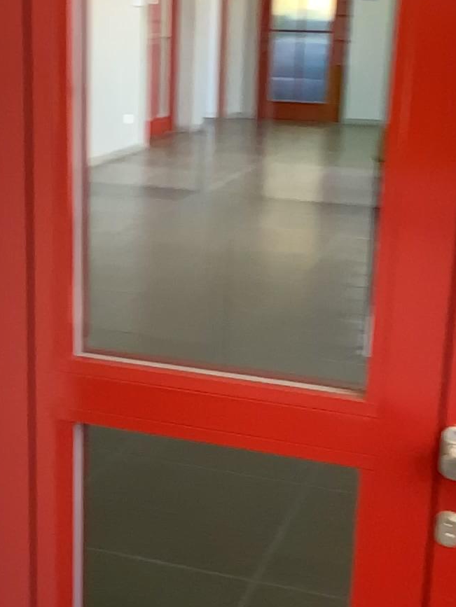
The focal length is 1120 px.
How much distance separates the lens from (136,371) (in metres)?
1.51

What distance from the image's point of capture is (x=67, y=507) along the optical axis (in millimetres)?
1576

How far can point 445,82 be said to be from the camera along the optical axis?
1262 mm

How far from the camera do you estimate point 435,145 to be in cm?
128

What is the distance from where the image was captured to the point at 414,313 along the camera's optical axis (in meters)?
1.35

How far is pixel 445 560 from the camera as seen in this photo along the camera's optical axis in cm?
140

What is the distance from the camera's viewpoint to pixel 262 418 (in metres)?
1.46

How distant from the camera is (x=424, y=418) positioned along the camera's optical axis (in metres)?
1.37

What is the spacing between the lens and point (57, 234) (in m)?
1.46

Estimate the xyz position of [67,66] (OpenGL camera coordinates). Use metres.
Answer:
(-0.20, 0.30, -1.40)
